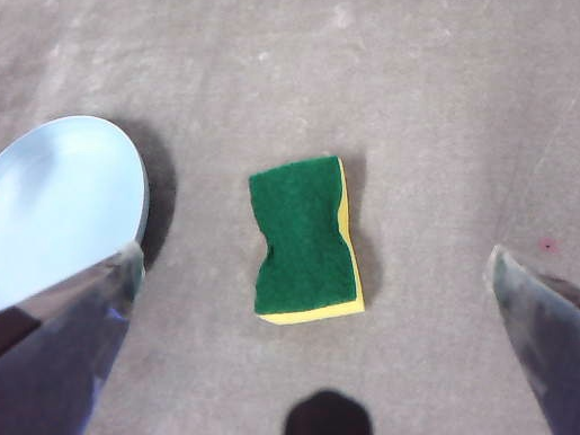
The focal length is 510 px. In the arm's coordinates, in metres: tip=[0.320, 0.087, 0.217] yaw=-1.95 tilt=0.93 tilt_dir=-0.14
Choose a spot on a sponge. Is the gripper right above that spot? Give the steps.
Sponge: pixel (309, 282)
Spot straight below the gripper: (419, 371)
Offset right in the image ~ -0.058 m
Offset up in the image ~ 0.048 m
Image right, in the arm's axes = (cos(yaw), sin(yaw)) = (cos(-1.95), sin(-1.95)) = (-0.370, -0.929)
Image up, in the arm's axes = (-sin(yaw), cos(yaw)) = (0.929, -0.370)
Move = offset right * image right + offset up * image up = -0.058 * (-0.370, -0.929) + 0.048 * (0.929, -0.370) = (0.066, 0.036) m
Goal = tip + move = (0.320, 0.087) + (0.066, 0.036) = (0.386, 0.123) m
Length of the move = sqrt(0.066**2 + 0.036**2) = 0.075 m
Lined up (within 0.02 m)? 0.075 >= 0.02, so no
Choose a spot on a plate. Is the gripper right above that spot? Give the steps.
Plate: pixel (59, 201)
Spot straight below the gripper: (419, 371)
Offset right in the image ~ -0.298 m
Offset up in the image ~ 0.147 m
Image right, in the arm's axes = (cos(yaw), sin(yaw)) = (cos(-1.95), sin(-1.95)) = (-0.370, -0.929)
Image up, in the arm's axes = (-sin(yaw), cos(yaw)) = (0.929, -0.370)
Move = offset right * image right + offset up * image up = -0.298 * (-0.370, -0.929) + 0.147 * (0.929, -0.370) = (0.247, 0.222) m
Goal = tip + move = (0.320, 0.087) + (0.247, 0.222) = (0.567, 0.309) m
Length of the move = sqrt(0.247**2 + 0.222**2) = 0.332 m
Lined up (within 0.02 m)? 0.332 >= 0.02, so no
